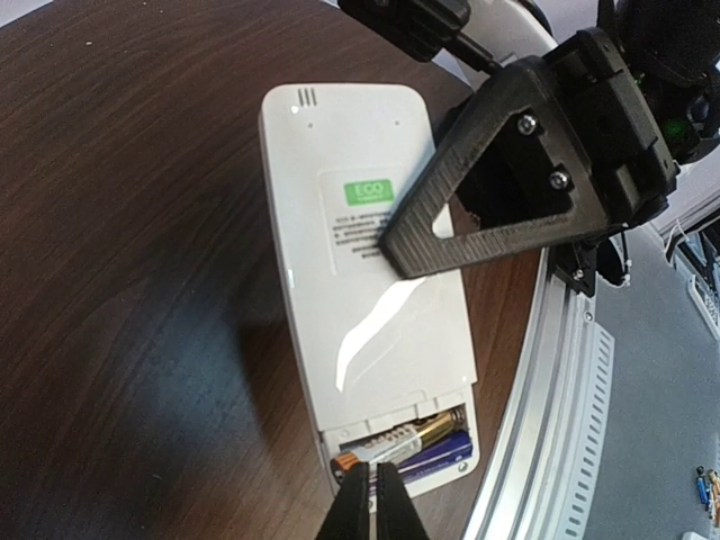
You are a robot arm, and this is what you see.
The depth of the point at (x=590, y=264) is 380 mm.
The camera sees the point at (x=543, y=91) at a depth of 106 mm.
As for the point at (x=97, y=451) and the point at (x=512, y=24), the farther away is the point at (x=97, y=451).
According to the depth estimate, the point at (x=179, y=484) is 173 mm from the camera.
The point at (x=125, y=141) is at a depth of 250 mm.
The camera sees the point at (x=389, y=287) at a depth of 108 mm.
